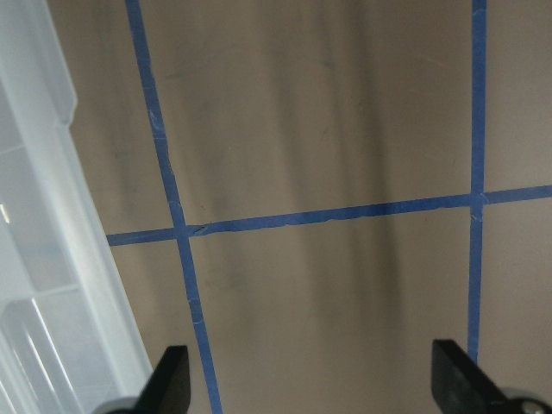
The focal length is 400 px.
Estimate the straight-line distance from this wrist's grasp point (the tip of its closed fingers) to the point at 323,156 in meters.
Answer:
0.176

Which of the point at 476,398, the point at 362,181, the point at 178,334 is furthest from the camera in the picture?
the point at 178,334

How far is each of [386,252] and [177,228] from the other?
172 mm

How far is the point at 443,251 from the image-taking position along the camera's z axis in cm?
32.8

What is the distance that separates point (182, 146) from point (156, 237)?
7.9cm

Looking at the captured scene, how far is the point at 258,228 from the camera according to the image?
1.063ft

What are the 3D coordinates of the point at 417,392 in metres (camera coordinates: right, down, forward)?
(0.130, 0.171, 0.371)

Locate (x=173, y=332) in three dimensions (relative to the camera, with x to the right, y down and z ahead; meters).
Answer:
(-0.092, 0.111, 0.354)

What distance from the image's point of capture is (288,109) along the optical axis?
29.6 cm

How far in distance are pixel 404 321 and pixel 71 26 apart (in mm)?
348

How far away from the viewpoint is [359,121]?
0.298 metres

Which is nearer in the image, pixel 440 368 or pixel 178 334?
pixel 440 368

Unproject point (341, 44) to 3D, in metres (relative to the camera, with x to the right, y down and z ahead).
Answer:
(0.045, -0.115, 0.282)

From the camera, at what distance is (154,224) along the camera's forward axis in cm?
32.4

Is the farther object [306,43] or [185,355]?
[306,43]

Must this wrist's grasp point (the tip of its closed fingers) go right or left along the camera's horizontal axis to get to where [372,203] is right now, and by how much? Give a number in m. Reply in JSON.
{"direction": "right", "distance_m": 0.063}

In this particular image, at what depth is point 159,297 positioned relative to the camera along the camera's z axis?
343 millimetres

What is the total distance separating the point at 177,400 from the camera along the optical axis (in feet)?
0.420

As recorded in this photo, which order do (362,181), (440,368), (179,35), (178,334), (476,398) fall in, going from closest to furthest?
1. (476,398)
2. (440,368)
3. (179,35)
4. (362,181)
5. (178,334)

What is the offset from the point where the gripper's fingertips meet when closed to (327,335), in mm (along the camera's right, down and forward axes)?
(32, 56, 193)

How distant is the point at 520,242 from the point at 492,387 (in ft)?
0.834

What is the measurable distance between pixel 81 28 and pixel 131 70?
0.043m

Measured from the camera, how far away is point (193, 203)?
1.044 ft

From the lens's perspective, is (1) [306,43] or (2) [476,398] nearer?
(2) [476,398]

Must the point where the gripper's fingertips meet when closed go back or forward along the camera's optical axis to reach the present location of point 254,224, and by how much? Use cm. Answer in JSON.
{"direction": "forward", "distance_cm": 16.3}

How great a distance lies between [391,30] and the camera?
279 mm
